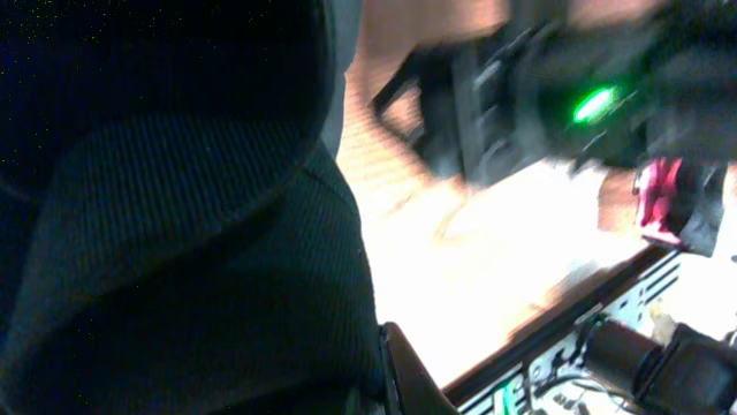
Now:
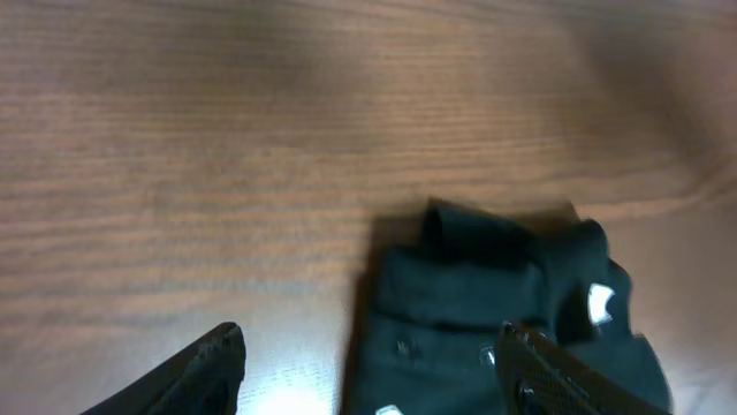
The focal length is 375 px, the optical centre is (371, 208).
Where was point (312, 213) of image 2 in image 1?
out of view
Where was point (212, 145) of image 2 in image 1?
out of view
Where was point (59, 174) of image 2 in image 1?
out of view
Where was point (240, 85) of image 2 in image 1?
out of view
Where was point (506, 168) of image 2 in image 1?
out of view
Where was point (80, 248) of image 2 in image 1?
out of view
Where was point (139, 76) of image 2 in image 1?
out of view
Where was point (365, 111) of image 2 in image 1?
out of view
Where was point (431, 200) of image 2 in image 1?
out of view
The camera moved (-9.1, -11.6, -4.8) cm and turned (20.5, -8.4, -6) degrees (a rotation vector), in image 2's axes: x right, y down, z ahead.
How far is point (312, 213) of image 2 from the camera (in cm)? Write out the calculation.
Same point in image 1: out of view, so can't triangulate
Estimated depth ≈ 25.6 cm
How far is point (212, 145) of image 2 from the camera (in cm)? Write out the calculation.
Same point in image 1: out of view, so can't triangulate
Estimated depth ≈ 23.7 cm
